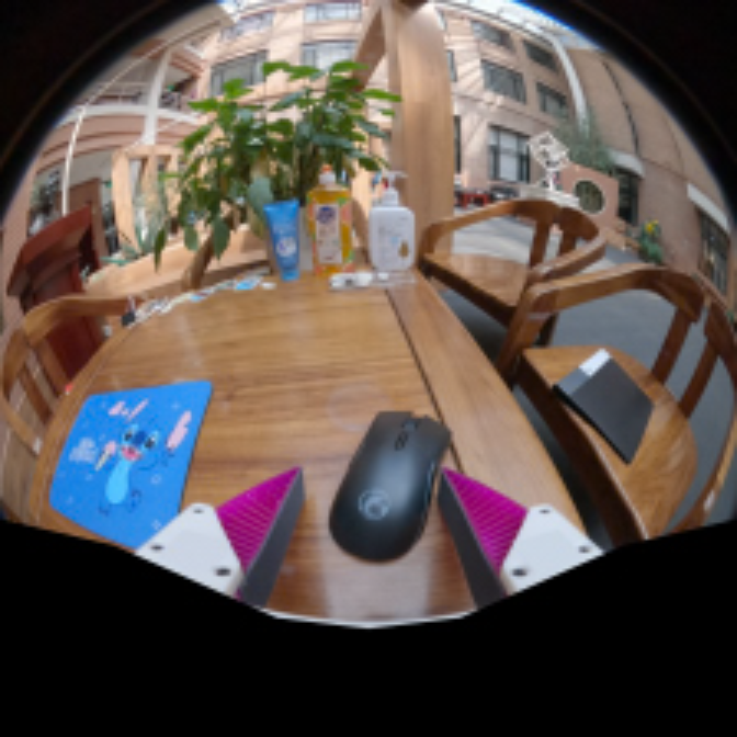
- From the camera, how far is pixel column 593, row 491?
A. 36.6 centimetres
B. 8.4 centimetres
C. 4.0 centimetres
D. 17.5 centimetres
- A. 36.6 centimetres
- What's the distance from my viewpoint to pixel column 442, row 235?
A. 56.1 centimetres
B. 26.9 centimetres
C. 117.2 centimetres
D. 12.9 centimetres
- C. 117.2 centimetres
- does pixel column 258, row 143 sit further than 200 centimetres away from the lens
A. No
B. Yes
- A. No
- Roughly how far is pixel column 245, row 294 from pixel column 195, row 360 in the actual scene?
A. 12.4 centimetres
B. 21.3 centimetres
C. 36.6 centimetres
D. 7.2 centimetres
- B. 21.3 centimetres
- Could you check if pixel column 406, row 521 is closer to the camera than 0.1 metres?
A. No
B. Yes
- A. No
